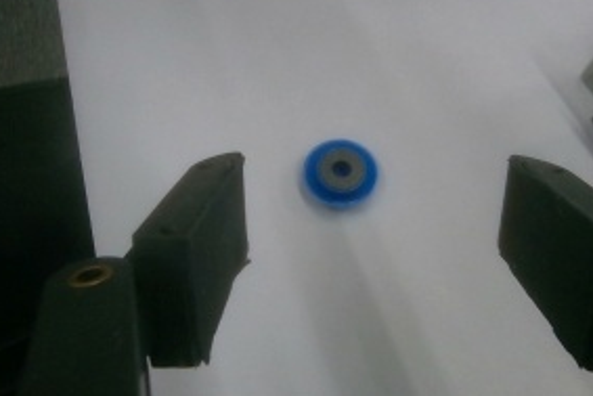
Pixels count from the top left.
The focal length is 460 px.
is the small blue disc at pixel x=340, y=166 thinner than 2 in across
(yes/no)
Yes.
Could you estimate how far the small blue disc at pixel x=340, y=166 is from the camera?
18.0 cm.
